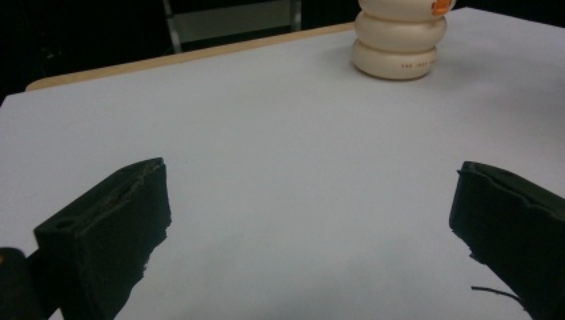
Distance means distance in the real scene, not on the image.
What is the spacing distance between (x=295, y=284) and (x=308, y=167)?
96 mm

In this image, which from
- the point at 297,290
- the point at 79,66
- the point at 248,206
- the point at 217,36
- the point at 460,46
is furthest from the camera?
the point at 217,36

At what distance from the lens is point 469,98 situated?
309 mm

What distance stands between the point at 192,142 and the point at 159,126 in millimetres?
47

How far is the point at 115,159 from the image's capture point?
241mm

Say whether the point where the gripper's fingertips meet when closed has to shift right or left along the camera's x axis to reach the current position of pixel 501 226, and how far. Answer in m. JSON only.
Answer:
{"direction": "right", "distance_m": 0.046}

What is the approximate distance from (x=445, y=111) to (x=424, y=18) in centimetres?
9.9

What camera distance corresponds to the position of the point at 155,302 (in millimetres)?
151

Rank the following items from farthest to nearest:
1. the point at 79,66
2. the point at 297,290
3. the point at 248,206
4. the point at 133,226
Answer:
the point at 79,66 > the point at 248,206 > the point at 297,290 > the point at 133,226

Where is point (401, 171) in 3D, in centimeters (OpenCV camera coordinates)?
(9.2, 0.9, 22.4)

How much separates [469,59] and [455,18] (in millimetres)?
209

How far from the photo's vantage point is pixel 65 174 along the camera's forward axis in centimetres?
22.9

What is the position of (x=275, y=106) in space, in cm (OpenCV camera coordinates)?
(-0.8, -5.7, 30.4)

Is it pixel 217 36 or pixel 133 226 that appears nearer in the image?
pixel 133 226

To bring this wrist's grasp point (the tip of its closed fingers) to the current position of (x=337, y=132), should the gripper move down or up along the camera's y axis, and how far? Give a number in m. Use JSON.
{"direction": "up", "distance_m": 0.033}

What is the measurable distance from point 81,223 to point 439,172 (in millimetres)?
229

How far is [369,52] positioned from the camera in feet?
1.11

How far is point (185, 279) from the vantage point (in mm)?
161

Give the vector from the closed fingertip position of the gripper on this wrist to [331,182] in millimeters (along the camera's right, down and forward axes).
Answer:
(26, 9, 102)

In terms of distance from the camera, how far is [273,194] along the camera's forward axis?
20.8 cm

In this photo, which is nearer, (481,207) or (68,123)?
(481,207)

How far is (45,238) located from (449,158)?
25.6cm

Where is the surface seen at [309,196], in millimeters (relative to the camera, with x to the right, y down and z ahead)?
(19, 26, 205)

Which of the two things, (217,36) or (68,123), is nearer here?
(68,123)

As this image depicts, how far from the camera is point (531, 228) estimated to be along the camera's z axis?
6.5cm

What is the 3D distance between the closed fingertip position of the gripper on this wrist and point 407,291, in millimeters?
92

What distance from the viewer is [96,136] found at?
0.27m
